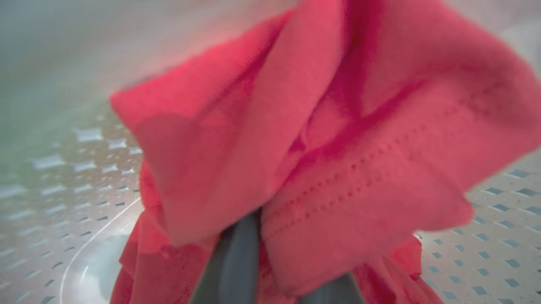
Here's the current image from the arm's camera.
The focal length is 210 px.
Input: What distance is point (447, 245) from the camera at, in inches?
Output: Maybe 6.4 in.
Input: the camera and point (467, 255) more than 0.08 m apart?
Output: Yes
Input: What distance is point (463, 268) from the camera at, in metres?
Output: Maybe 0.150 m.
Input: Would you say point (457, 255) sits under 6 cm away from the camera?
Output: No
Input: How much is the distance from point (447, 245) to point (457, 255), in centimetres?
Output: About 0.9 cm.
